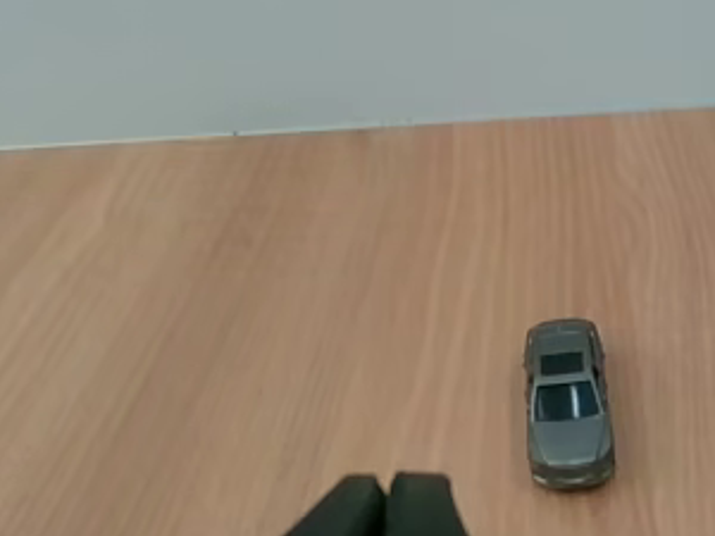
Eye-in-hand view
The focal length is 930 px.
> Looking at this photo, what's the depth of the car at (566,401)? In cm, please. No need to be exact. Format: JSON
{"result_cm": 28}
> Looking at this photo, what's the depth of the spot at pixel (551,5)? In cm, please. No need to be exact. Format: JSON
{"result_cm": 44}
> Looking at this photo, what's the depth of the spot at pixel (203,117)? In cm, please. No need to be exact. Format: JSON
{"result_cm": 51}
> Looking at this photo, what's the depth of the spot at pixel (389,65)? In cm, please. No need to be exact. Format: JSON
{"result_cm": 48}
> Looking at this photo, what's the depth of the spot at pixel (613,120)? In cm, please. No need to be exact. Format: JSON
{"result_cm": 45}
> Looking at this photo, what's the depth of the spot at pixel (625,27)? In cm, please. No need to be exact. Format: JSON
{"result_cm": 44}
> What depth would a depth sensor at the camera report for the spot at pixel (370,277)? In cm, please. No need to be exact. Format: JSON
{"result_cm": 38}
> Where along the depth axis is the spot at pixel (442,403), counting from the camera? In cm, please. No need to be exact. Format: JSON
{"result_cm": 31}
